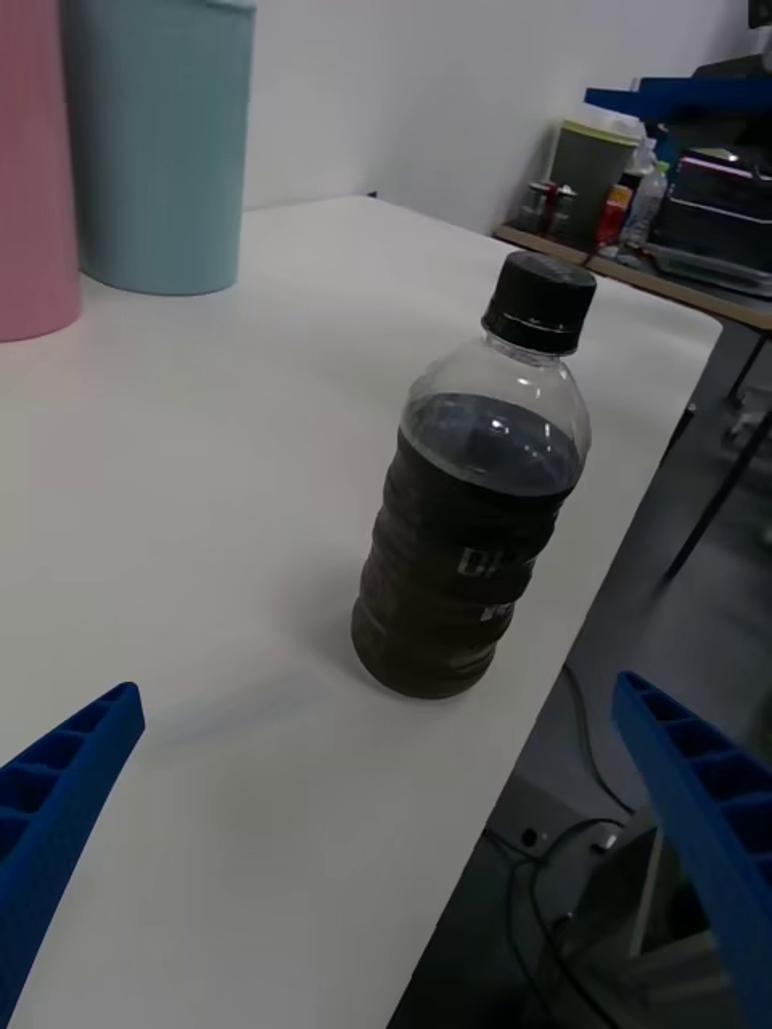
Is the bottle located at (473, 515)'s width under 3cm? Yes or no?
no
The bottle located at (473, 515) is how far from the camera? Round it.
21cm or so.
